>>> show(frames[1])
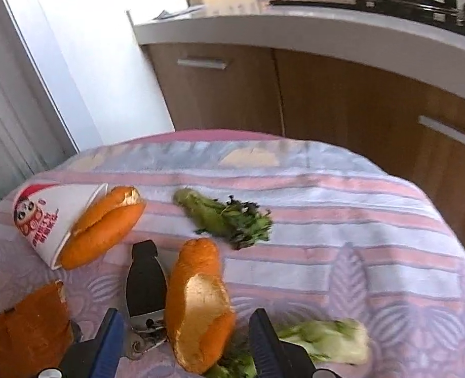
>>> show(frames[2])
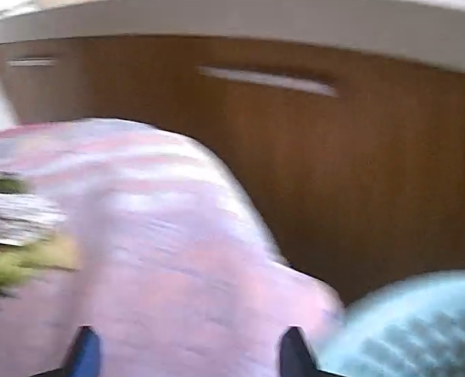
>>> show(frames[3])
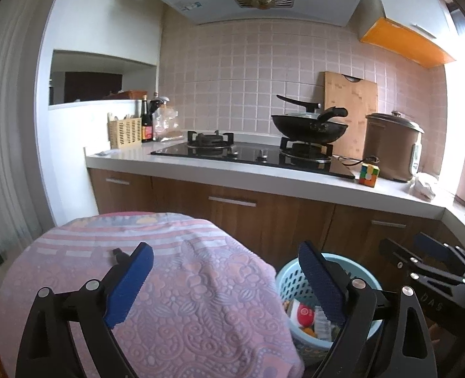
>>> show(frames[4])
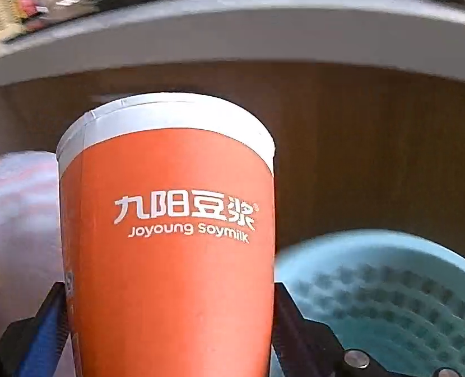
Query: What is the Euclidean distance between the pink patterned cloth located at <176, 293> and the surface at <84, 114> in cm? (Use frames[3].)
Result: 82.9
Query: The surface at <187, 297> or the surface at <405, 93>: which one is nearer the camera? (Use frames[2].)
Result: surface at <187, 297>
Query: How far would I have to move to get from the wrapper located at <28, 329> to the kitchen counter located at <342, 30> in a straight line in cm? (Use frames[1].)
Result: 41.6
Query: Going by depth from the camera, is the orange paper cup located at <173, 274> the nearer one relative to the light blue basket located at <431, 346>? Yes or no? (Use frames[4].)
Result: yes
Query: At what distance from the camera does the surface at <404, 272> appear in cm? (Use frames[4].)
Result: 26.9
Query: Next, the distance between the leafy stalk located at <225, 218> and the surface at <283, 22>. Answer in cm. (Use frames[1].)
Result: 28.9
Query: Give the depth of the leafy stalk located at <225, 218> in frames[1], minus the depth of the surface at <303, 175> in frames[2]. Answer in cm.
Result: -25.4
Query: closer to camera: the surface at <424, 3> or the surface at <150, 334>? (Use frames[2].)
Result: surface at <150, 334>
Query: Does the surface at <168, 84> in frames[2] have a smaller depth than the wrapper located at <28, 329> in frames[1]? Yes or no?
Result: no
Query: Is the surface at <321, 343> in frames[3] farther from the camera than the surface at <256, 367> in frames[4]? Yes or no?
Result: yes
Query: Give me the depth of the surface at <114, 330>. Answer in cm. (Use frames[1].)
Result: 9.2
